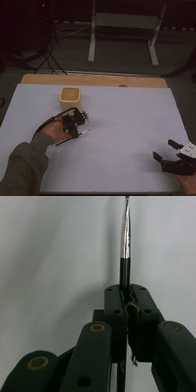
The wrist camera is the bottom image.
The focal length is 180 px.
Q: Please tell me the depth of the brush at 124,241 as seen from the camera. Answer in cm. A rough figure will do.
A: 11 cm
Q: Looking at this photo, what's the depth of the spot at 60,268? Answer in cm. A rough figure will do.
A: 12 cm
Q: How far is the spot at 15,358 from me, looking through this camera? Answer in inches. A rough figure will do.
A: 5 in
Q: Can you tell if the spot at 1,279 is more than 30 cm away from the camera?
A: no
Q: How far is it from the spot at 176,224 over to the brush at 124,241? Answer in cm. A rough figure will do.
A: 4 cm
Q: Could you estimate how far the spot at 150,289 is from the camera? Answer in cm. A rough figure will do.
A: 12 cm
